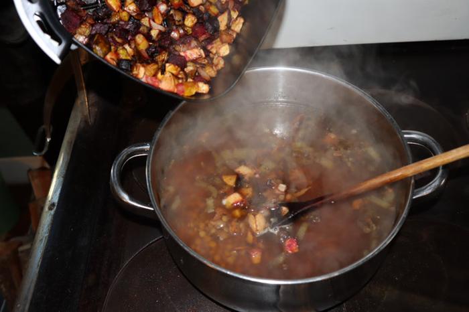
the pot handle at (118,184) range from camera: 65cm
